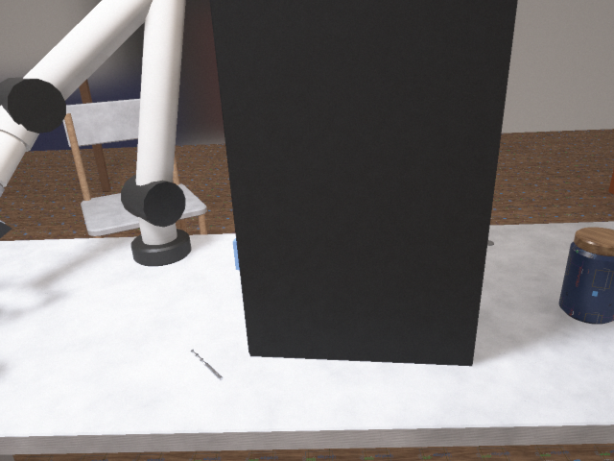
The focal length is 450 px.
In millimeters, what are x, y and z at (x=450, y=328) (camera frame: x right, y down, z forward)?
(170, 116, 536)

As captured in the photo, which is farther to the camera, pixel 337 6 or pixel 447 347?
pixel 447 347

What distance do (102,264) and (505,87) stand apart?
2.442 feet

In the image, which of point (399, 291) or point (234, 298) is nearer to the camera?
point (399, 291)

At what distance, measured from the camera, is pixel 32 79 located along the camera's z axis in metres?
0.695

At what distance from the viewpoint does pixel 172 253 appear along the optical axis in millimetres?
838

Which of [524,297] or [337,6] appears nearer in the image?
[337,6]

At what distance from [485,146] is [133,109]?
1.766 metres

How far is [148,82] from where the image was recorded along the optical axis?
770 millimetres

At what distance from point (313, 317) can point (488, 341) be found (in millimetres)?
239

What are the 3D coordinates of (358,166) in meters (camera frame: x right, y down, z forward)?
(0.054, -0.067, 0.474)

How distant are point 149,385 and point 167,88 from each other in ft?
1.610

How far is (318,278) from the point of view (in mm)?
531

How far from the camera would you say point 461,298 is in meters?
0.519

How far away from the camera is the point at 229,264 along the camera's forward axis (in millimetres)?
835

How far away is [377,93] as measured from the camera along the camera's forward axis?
0.443 m

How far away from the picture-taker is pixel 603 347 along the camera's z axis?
57.6 cm
